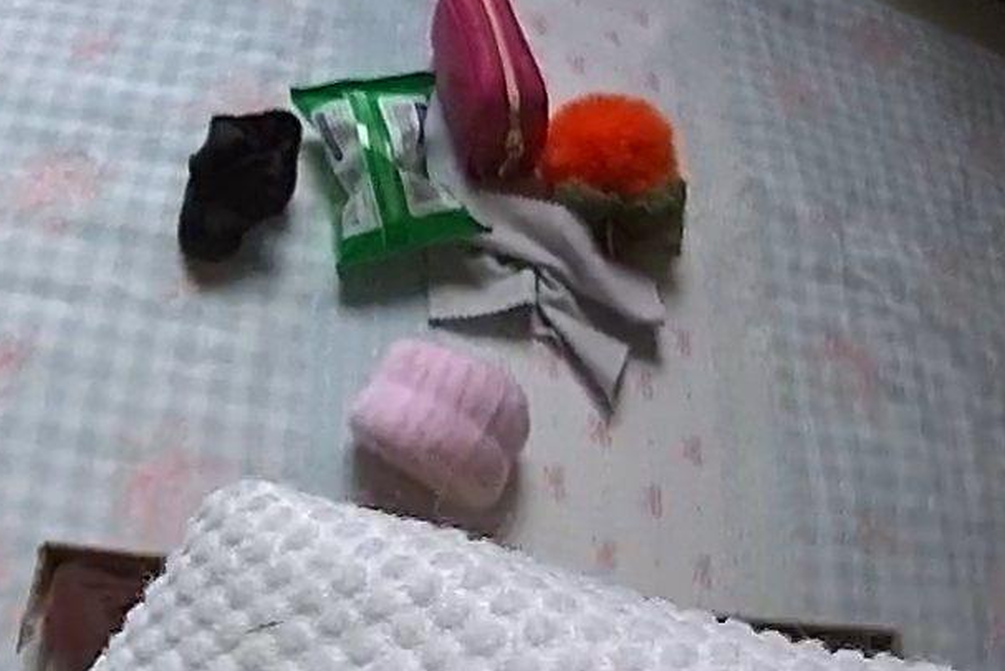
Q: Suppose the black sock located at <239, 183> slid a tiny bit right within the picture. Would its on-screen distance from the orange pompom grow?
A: no
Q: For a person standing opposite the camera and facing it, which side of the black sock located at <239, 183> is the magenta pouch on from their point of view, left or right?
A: left
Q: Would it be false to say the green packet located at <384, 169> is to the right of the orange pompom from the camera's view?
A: yes
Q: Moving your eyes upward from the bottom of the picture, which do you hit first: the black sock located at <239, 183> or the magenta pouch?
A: the black sock
